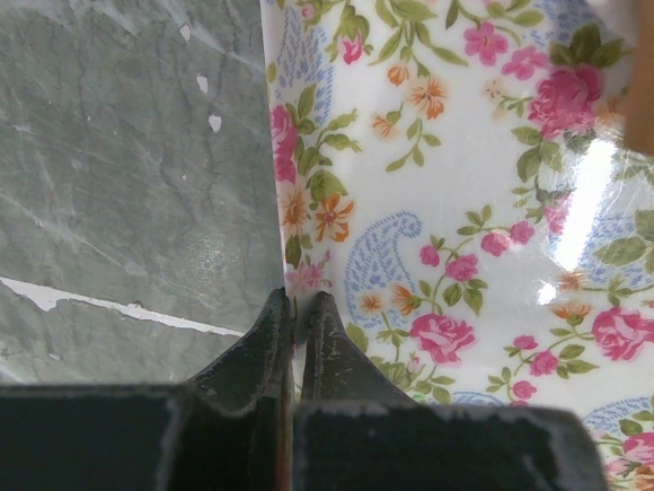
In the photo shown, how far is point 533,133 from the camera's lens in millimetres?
125

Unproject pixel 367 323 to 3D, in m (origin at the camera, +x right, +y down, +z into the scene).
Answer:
(0.013, 0.025, 0.154)

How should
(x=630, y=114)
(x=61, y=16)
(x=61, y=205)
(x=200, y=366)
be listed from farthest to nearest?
1. (x=200, y=366)
2. (x=61, y=205)
3. (x=61, y=16)
4. (x=630, y=114)

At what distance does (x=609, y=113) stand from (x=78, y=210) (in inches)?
6.06

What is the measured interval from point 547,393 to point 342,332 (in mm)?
88

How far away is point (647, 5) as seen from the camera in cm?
9.7

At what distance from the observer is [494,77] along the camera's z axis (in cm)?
12.0

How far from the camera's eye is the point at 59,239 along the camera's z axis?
15.8 cm

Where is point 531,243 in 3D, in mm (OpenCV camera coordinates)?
(58, -1, 136)

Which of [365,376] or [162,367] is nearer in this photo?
[365,376]

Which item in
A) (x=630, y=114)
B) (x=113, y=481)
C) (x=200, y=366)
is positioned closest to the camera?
(x=113, y=481)

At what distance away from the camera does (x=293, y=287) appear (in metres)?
0.144

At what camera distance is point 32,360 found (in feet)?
0.593

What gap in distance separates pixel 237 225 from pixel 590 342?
0.113 metres

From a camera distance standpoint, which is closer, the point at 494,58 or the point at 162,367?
the point at 494,58

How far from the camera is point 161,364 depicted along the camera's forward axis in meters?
0.174

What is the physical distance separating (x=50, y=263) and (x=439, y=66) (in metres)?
0.137

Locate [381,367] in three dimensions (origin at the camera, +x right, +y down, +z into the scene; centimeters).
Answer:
(1.8, 4.0, 16.0)

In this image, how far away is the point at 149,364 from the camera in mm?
175

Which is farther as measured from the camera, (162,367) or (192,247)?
(162,367)

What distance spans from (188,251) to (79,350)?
0.205ft

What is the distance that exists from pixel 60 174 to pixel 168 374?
0.078 meters

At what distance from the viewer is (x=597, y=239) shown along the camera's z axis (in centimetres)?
13.4
